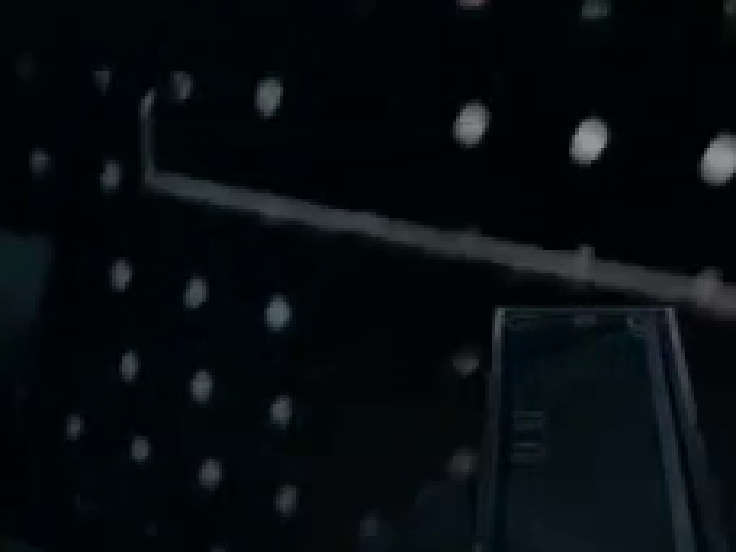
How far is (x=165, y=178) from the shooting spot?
324 millimetres

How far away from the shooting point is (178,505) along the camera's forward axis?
0.37 m

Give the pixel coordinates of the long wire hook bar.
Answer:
(589, 271)

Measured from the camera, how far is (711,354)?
0.24 meters

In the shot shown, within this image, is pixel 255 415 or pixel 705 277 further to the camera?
pixel 255 415

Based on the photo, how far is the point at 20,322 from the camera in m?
0.37

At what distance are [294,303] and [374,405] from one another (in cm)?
3.8

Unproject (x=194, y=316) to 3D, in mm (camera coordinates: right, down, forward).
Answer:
(-53, 13, 336)

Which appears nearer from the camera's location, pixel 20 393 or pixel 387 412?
pixel 387 412

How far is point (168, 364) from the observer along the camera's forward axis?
13.74 inches

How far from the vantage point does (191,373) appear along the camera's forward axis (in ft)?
1.13

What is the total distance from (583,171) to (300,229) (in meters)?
0.09

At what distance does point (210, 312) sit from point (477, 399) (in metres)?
0.10

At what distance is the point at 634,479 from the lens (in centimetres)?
10.2

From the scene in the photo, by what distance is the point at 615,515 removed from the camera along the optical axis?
0.10m

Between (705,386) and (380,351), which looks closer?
(705,386)

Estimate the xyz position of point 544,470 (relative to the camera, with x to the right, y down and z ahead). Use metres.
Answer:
(0.018, 0.020, 0.105)
